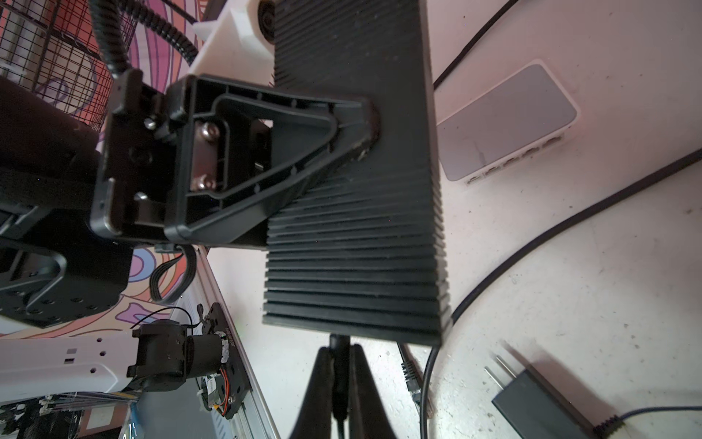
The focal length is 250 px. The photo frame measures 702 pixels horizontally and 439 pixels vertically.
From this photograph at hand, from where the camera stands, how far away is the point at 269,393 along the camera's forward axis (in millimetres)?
360

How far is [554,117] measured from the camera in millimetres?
191

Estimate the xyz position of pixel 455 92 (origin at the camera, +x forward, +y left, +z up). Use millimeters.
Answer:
(277, -133, 134)

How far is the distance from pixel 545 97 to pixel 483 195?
0.085 metres

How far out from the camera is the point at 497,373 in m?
0.195

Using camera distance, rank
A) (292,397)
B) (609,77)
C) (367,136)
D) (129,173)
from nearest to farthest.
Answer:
1. (367,136)
2. (129,173)
3. (609,77)
4. (292,397)

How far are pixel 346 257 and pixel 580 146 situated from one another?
229 mm

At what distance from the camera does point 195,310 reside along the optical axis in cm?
58.4

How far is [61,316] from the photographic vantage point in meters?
0.167

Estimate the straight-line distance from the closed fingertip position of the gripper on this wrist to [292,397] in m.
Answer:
0.298

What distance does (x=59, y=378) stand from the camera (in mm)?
292

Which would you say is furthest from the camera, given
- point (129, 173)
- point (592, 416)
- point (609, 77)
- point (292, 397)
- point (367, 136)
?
point (292, 397)

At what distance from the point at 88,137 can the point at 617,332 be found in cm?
33.7

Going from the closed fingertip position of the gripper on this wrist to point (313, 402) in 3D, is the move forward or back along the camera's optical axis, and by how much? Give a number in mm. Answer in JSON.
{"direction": "back", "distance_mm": 28}

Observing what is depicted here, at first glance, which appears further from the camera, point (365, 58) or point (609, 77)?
point (609, 77)

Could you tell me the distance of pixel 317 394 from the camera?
0.069 meters

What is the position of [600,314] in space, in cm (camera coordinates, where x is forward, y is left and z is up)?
(16.7, -17.9, -6.0)

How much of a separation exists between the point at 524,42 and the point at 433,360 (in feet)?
0.970

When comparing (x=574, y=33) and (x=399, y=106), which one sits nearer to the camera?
(x=399, y=106)

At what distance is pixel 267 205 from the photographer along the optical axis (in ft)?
0.310

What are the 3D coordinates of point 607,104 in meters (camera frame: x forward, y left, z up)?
(0.190, -0.209, 0.083)

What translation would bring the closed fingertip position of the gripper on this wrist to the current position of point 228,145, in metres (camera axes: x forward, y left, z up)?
(0.011, 0.045, 0.080)

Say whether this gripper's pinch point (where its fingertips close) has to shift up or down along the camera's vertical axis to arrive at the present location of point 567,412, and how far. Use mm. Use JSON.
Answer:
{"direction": "down", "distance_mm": 60}

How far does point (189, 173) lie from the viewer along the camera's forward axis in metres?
0.098

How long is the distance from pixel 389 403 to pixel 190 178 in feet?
0.858

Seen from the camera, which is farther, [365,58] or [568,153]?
[568,153]

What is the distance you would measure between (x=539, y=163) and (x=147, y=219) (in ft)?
0.907
